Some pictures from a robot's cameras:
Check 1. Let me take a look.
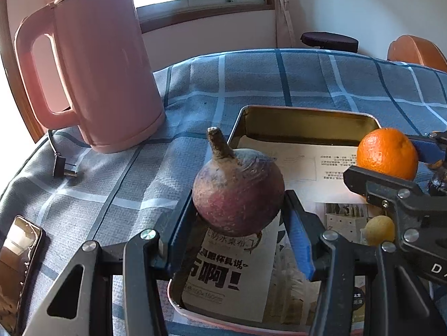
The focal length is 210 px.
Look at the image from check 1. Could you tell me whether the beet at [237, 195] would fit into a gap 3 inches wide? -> Yep
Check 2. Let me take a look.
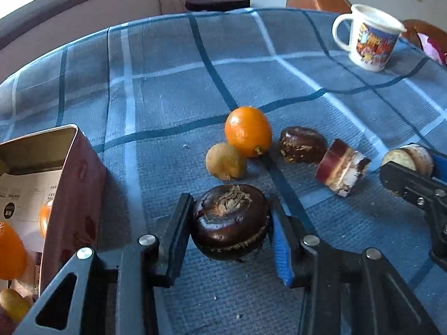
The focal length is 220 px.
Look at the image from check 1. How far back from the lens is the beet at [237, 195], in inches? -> 3.5 inches
